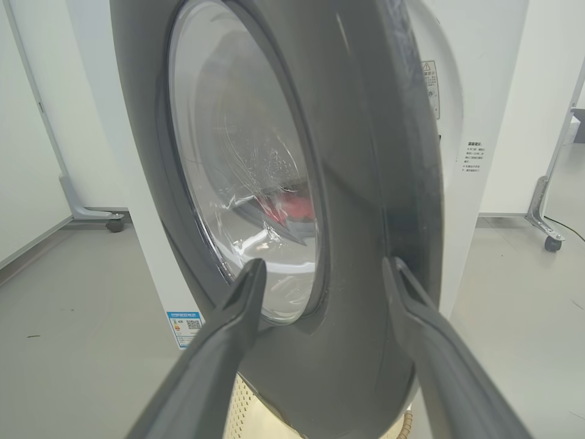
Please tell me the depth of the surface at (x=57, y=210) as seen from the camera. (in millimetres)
1142
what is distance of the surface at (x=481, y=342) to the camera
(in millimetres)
640
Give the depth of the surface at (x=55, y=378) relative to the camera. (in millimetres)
645
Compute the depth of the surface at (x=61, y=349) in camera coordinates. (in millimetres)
715
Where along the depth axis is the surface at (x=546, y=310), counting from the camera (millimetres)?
708
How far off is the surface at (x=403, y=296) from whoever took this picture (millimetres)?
91
